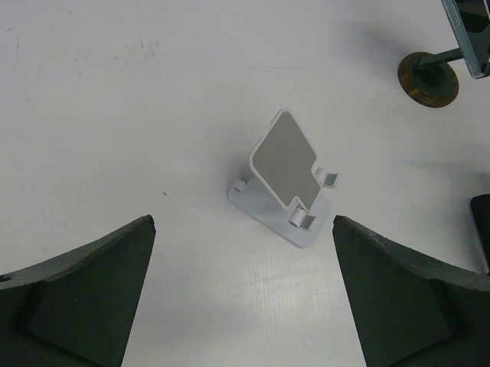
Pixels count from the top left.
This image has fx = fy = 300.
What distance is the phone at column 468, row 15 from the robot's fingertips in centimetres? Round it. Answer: approximately 37 cm
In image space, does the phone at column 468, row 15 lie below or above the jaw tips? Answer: above
